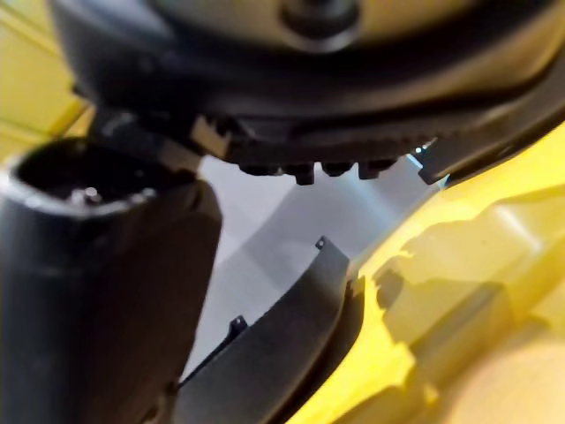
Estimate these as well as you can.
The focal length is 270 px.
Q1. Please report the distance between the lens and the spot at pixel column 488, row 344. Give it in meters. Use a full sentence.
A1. Looking through the camera, the spot at pixel column 488, row 344 is about 0.080 meters away.

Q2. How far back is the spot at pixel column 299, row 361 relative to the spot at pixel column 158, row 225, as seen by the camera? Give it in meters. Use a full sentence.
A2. The depth gap between the spot at pixel column 158, row 225 and the farther spot at pixel column 299, row 361 is 0.040 meters.

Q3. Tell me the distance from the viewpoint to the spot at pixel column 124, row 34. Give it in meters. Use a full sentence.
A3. The depth of the spot at pixel column 124, row 34 is 0.046 meters.

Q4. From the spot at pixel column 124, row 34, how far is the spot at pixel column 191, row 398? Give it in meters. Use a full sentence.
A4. The real-world distance between the spot at pixel column 124, row 34 and the spot at pixel column 191, row 398 is approximately 0.102 meters.

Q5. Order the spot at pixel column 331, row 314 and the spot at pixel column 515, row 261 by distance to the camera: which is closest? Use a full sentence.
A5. When the spot at pixel column 331, row 314 and the spot at pixel column 515, row 261 are compared by distance to the camera, the closer is the spot at pixel column 515, row 261.

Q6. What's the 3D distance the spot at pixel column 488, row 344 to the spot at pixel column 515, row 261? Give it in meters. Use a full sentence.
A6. The real-world distance between the spot at pixel column 488, row 344 and the spot at pixel column 515, row 261 is approximately 0.034 meters.

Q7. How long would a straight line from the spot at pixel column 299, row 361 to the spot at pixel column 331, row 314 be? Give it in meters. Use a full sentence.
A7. The direct distance between the spot at pixel column 299, row 361 and the spot at pixel column 331, row 314 works out to 0.020 meters.

